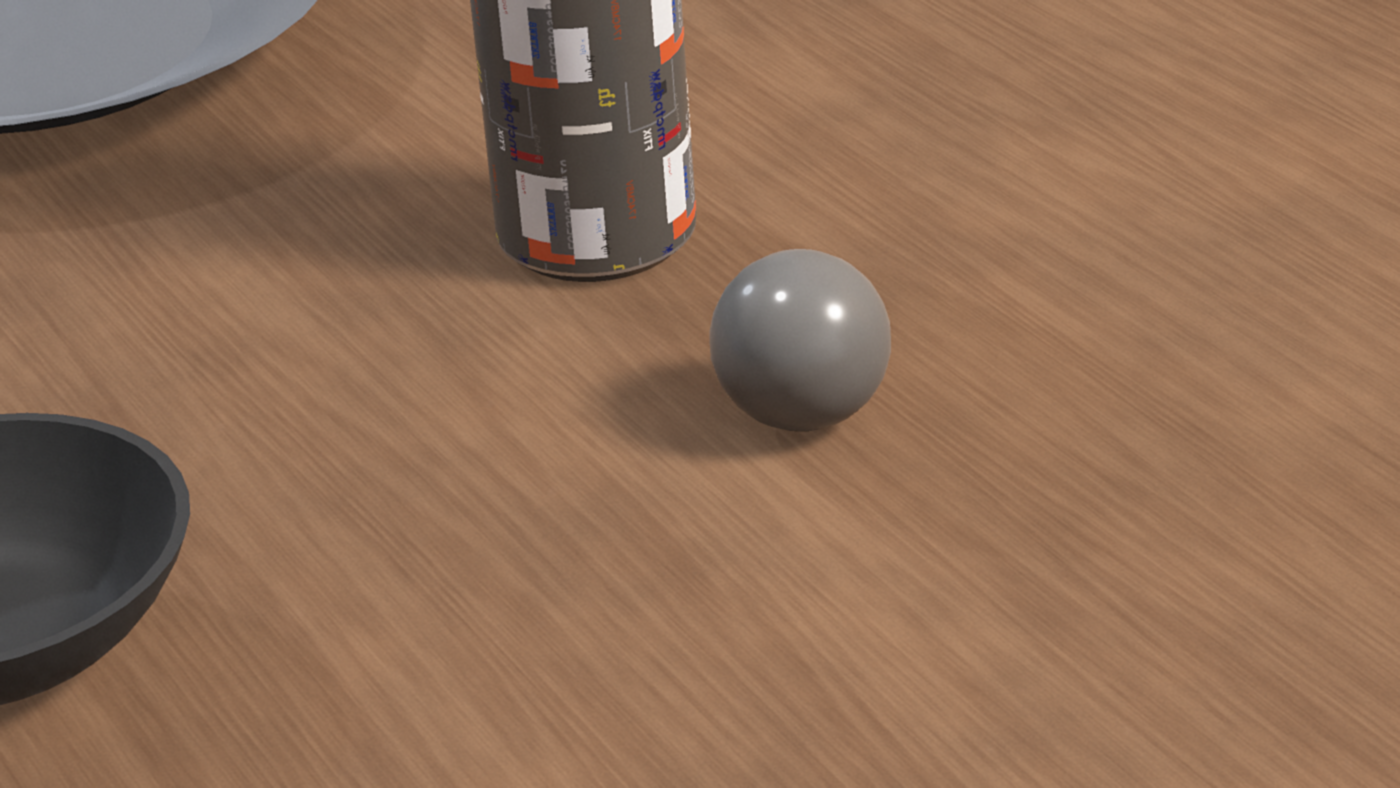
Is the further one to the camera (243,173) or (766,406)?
(243,173)

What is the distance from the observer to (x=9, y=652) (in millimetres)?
615

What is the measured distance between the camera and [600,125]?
754 mm

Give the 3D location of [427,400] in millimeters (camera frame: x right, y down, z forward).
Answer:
(-67, 2, 739)

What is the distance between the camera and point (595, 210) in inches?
30.18

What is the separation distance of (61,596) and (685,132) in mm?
206

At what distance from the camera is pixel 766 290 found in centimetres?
69.5

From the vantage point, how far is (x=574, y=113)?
752 mm

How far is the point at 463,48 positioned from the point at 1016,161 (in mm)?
180

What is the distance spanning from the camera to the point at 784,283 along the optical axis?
69.5 centimetres

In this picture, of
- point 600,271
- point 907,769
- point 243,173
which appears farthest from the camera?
point 243,173

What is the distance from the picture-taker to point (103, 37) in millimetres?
914

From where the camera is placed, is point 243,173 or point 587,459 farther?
point 243,173

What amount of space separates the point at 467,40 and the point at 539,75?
164 millimetres

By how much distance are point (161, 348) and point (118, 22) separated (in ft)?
0.62

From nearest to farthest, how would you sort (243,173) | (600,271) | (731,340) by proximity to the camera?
1. (731,340)
2. (600,271)
3. (243,173)

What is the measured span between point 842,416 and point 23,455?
18.8cm

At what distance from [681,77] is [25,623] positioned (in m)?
0.22

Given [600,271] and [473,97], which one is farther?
[473,97]

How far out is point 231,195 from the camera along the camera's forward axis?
0.83m

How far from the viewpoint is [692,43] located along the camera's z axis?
89.6 centimetres

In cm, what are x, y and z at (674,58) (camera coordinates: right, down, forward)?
(-0.6, -8.4, 76.1)

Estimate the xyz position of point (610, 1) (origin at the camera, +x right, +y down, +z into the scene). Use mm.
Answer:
(-22, -96, 737)
